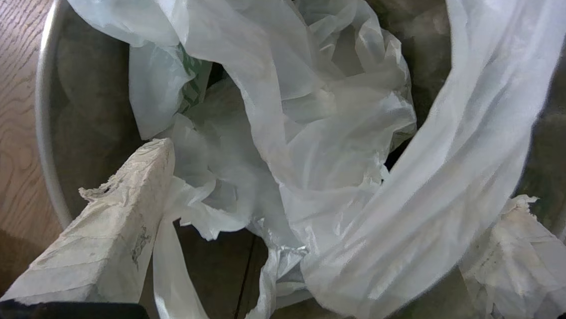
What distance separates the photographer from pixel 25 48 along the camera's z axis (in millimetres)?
393

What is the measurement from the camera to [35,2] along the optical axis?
386 millimetres

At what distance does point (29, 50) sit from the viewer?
0.394 m

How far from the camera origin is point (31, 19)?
38.8 cm

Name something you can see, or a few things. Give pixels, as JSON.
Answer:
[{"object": "trash bag", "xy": [331, 137]}]

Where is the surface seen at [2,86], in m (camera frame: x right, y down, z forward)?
(-0.358, -0.093, 0.399)

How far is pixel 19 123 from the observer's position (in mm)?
406

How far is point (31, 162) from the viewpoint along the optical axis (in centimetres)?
41.5

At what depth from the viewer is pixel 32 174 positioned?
417 mm

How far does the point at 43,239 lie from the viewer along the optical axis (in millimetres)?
432
